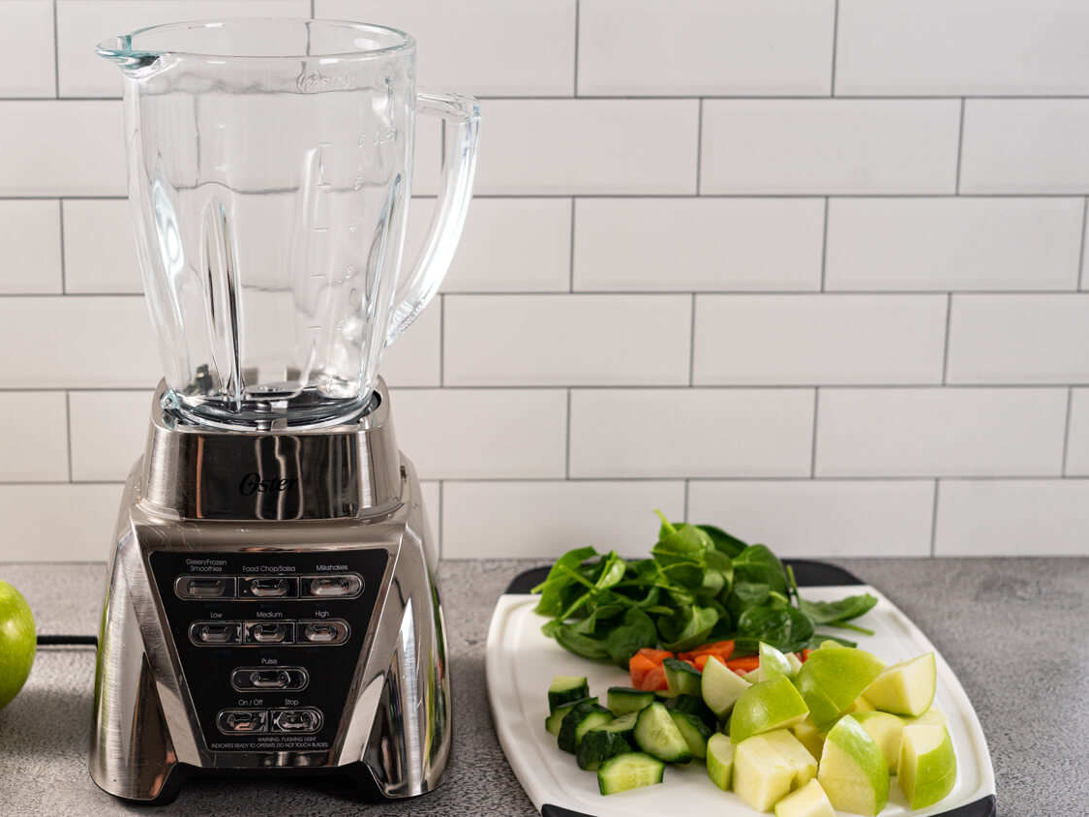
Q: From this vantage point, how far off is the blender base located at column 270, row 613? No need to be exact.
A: 855 millimeters
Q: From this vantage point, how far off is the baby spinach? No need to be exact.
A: 1007 millimeters
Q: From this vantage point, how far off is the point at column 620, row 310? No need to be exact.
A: 1141 millimeters
